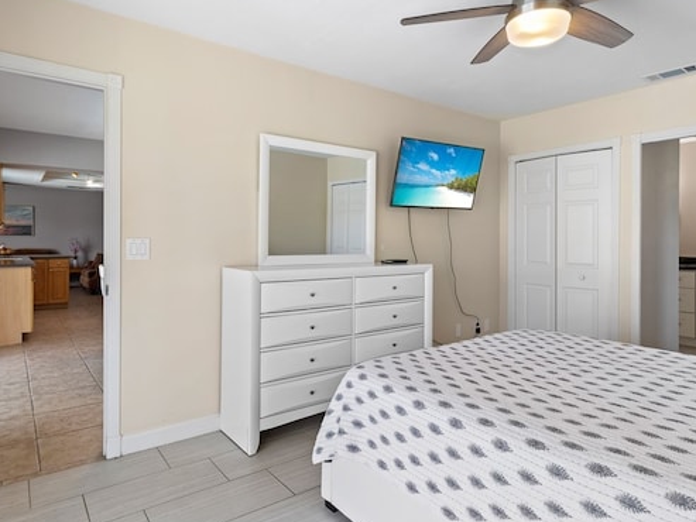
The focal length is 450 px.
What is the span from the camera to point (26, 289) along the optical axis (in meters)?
5.35

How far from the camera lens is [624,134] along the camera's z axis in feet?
12.4

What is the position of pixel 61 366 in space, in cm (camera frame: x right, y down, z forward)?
(-278, 102, 435)

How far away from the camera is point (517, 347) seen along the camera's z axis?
7.62 ft

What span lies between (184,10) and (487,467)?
8.73 ft

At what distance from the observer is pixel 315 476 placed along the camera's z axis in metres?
2.35

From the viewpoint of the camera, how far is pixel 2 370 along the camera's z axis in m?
4.19

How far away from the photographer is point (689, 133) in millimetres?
3440

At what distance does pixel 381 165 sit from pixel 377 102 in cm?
51

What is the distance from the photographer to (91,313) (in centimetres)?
728

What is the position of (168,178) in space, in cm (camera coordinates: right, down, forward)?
(-108, -50, 272)

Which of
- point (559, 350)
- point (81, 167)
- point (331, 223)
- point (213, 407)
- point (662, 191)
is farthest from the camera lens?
point (81, 167)

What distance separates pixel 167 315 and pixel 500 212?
137 inches

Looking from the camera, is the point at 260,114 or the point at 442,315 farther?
the point at 442,315

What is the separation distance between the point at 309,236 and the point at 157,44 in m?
1.53

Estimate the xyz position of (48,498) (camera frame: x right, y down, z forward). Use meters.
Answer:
(-1.42, 1.13, 2.12)

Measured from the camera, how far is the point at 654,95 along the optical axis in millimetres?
3601

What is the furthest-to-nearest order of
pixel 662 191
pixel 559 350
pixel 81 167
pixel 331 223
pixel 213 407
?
pixel 81 167 > pixel 662 191 > pixel 331 223 > pixel 213 407 > pixel 559 350

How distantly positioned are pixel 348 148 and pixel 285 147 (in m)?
0.55

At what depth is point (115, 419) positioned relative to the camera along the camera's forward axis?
255 cm

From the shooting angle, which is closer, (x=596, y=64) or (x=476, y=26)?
(x=476, y=26)

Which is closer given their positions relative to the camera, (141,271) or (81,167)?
(141,271)

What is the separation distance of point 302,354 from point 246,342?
368 mm
